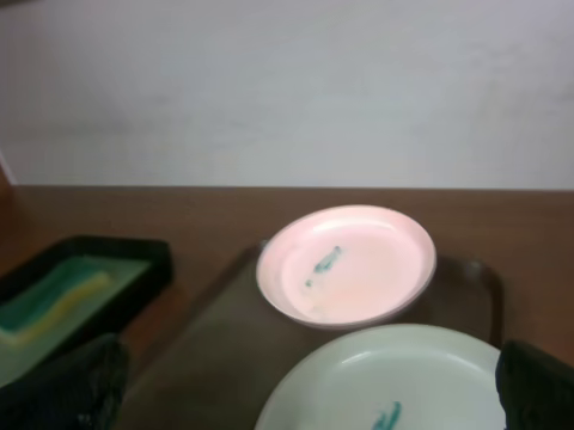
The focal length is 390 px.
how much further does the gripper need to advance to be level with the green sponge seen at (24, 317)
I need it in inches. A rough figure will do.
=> Estimated 10 inches.
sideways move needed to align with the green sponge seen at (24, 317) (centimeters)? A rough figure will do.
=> 31 centimeters left, more or less.
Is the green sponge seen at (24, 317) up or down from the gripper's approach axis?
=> Move down.
